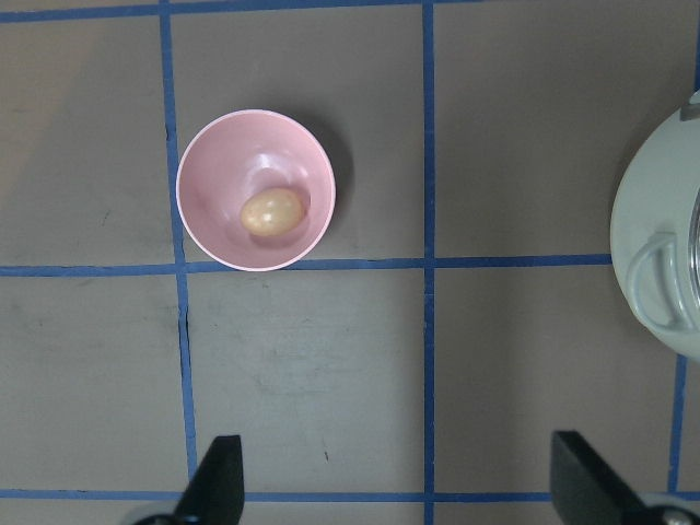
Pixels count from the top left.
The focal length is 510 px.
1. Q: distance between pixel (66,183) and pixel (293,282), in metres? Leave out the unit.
0.240
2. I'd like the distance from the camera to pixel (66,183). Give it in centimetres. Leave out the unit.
48.8
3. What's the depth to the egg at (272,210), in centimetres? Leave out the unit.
45.0
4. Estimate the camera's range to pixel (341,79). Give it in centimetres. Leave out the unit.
46.7
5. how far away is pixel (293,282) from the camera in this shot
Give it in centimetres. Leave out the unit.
49.2
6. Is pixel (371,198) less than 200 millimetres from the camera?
Nope.
